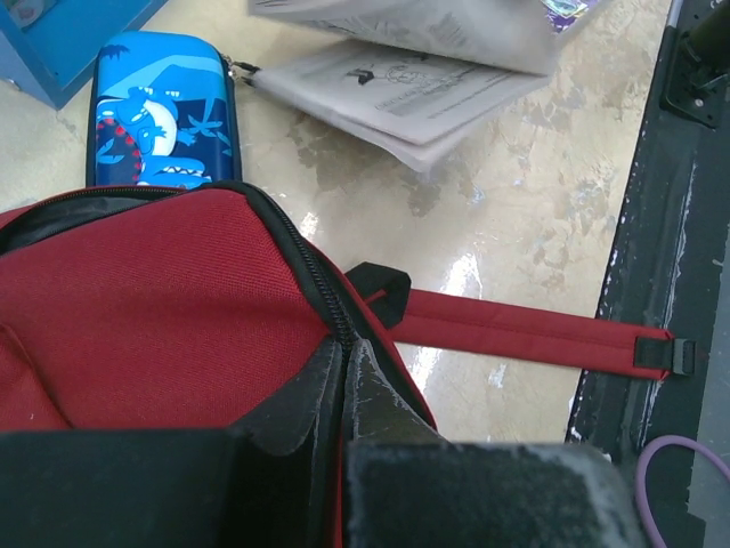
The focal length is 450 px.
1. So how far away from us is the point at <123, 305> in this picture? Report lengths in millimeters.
roughly 189 mm
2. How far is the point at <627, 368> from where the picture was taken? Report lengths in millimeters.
roughly 375 mm
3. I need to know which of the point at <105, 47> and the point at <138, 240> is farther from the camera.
the point at <105, 47>
